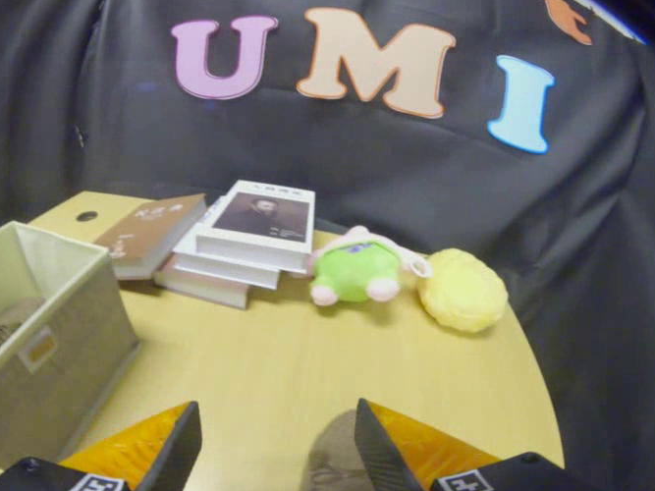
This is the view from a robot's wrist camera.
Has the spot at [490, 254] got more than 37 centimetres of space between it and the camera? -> Yes.
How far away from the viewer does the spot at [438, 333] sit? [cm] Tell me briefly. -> Maybe 50 centimetres.
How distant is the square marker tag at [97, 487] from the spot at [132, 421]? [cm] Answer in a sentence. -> I'd say 31 centimetres.
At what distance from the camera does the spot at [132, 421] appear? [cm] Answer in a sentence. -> I'd estimate 26 centimetres.
